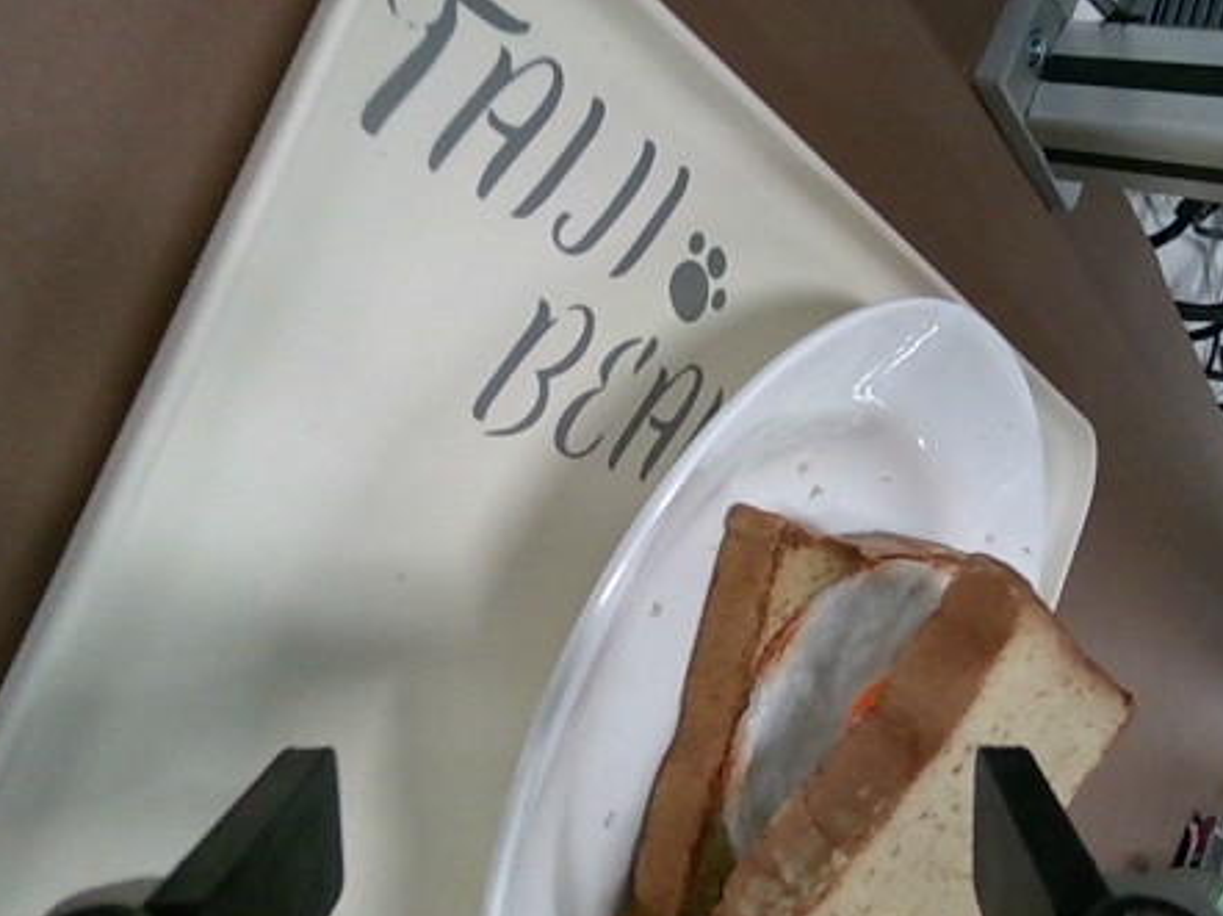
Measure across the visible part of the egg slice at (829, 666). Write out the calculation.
True span ≈ 7.6 cm
Edge pixels: (723, 808), (909, 560)
Span in the image = sqrt((909 - 723)^2 + (808 - 560)^2) = 310 px
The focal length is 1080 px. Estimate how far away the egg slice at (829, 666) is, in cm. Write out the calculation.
Depth = focal length * true span / span in the image = 1080 * 7.6 / 310 = 26.5 cm
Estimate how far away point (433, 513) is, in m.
0.20
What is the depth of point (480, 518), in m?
0.21
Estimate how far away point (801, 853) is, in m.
0.24
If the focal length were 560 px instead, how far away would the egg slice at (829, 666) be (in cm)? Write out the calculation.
Depth = focal length * true span / span in the image = 560 * 7.6 / 310 = 13.7 cm
